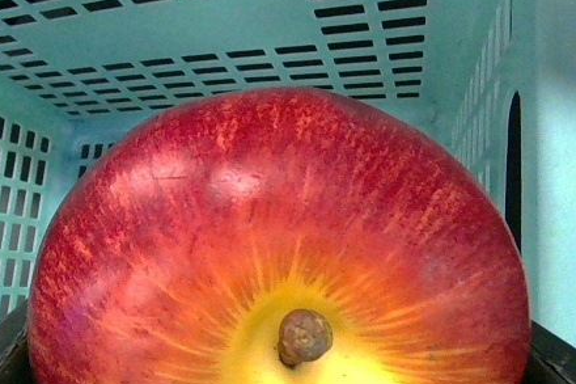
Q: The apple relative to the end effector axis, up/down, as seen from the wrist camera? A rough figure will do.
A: up: 3 cm
